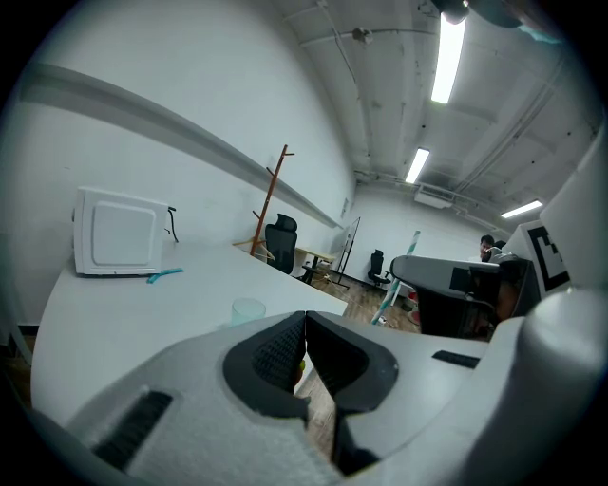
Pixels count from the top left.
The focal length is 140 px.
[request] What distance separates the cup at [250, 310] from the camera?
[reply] 31 centimetres
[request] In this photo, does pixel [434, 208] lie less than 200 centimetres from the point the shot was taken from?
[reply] no
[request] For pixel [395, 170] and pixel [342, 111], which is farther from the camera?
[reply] pixel [395, 170]
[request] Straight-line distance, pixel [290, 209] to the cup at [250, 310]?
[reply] 182 centimetres
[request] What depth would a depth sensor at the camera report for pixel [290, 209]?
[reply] 201 centimetres
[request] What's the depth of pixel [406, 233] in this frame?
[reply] 384 centimetres
